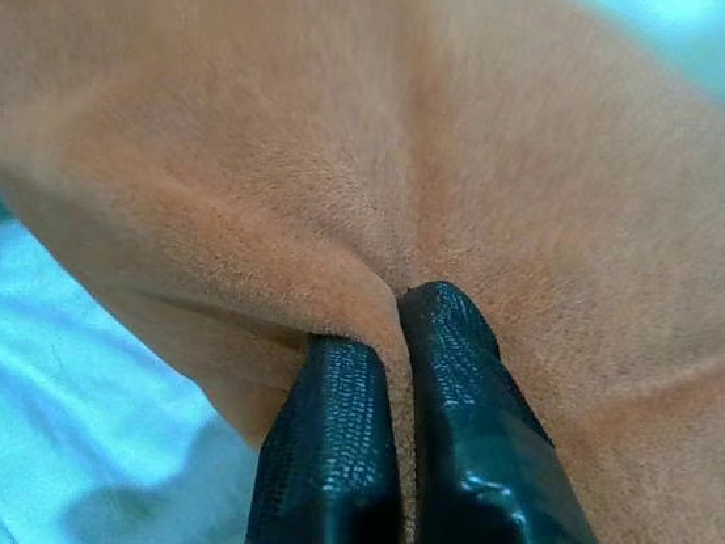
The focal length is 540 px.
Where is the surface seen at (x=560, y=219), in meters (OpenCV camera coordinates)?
(0.038, -0.010, 0.105)

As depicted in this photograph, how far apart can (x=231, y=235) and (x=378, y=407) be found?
0.112 feet

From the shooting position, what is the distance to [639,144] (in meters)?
0.11

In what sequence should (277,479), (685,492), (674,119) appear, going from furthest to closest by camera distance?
(674,119) > (685,492) > (277,479)

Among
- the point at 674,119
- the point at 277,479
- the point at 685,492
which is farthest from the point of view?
the point at 674,119

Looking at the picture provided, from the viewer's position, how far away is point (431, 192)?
0.10 meters

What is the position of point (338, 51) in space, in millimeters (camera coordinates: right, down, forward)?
(-5, -42, 103)

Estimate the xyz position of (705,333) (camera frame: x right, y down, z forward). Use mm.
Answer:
(62, 11, 98)

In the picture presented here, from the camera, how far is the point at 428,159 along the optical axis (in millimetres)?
103

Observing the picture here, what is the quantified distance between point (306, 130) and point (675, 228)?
0.07m

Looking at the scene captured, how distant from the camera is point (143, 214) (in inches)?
3.23

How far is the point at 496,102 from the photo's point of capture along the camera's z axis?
0.371ft

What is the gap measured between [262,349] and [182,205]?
0.03 m

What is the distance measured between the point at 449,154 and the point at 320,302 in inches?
1.90

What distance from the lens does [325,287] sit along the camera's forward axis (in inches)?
2.92

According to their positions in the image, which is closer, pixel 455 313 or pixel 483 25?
pixel 455 313

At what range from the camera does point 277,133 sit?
0.298 feet

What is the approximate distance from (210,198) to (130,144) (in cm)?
1.9

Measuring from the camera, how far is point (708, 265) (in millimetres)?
104

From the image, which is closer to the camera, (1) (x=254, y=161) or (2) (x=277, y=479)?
(2) (x=277, y=479)

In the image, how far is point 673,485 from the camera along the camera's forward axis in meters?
0.08

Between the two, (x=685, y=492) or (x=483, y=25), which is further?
(x=483, y=25)

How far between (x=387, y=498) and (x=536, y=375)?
0.04 m
